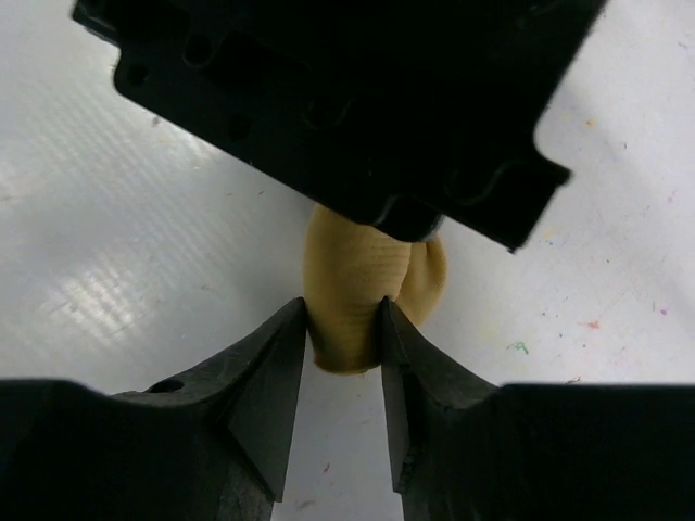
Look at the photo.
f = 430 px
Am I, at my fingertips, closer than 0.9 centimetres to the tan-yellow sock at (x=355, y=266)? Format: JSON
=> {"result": false}
